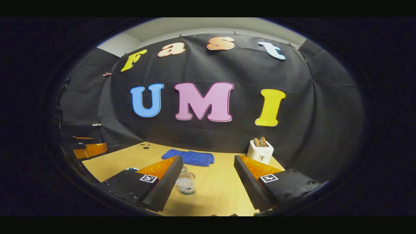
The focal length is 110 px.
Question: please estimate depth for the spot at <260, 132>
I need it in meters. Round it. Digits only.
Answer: 0.66

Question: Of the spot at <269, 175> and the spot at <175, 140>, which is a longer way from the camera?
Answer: spot at <175, 140>

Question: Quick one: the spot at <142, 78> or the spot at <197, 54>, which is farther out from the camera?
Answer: spot at <142, 78>

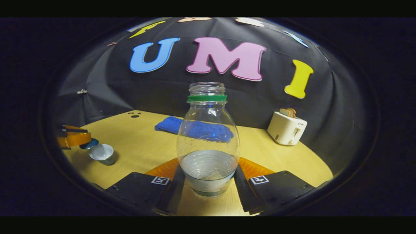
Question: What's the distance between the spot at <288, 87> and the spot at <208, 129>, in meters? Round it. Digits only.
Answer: 0.66

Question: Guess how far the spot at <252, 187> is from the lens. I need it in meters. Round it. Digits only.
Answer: 0.07

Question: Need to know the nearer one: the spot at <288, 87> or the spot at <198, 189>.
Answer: spot at <198, 189>

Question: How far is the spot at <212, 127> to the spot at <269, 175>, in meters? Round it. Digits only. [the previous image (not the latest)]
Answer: 0.64

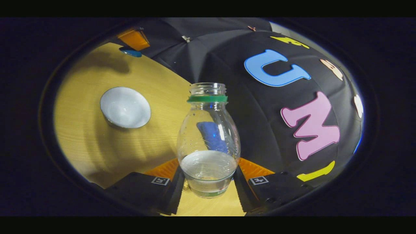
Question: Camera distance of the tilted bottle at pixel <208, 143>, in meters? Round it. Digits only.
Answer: 0.09

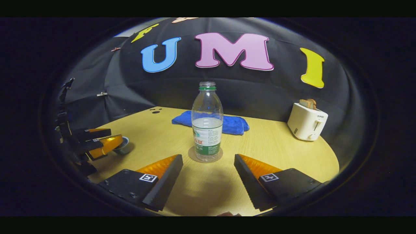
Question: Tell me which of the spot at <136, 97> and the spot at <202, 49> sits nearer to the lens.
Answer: spot at <202, 49>

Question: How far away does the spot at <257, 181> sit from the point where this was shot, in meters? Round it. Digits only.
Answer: 0.07

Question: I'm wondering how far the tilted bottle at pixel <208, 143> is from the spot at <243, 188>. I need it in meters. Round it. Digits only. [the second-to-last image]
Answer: 0.06

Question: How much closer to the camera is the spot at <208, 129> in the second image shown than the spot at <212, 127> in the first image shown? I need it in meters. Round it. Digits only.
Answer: 0.63

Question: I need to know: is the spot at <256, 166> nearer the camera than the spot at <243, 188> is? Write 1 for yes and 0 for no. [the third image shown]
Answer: 0

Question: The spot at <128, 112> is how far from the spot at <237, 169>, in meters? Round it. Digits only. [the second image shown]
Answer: 0.80

